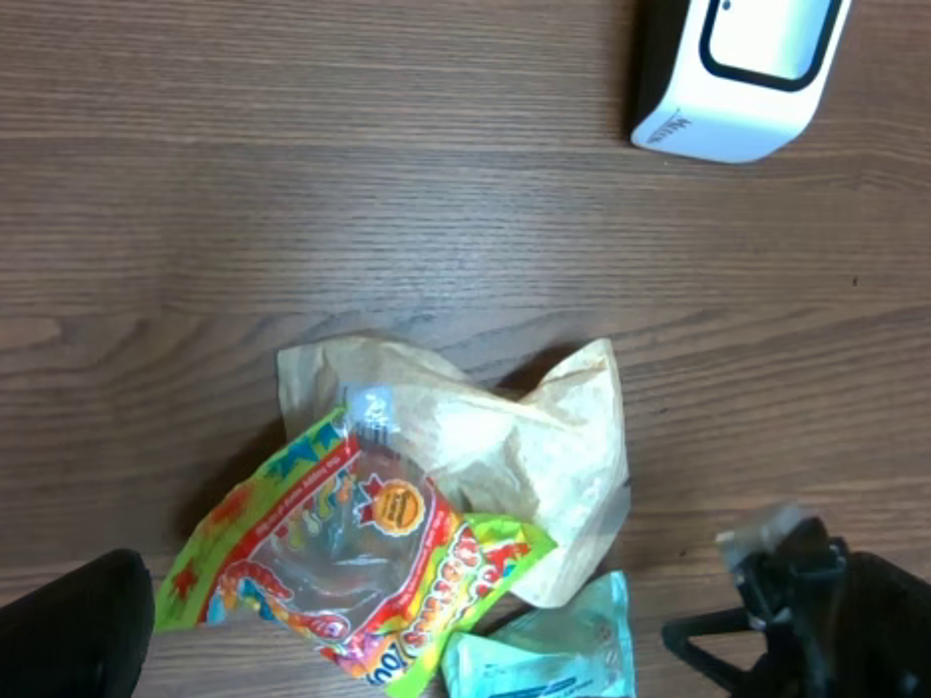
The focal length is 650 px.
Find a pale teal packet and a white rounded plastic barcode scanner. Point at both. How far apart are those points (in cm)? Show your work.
Pale teal packet: at (552, 659), depth ≈ 34.9 cm
White rounded plastic barcode scanner: at (739, 52), depth ≈ 32.8 cm
Offset in the image plane ≈ 33.3 cm
Depth offset = 34.9 - 32.8 = 2.1 cm
Straight-line distance = sqrt(offset in the image plane^2 + depth offset^2) = sqrt(33.3^2 + 2.1^2) = 33.4 cm
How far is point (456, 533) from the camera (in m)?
0.310
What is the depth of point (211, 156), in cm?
33.3
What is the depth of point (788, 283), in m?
0.421
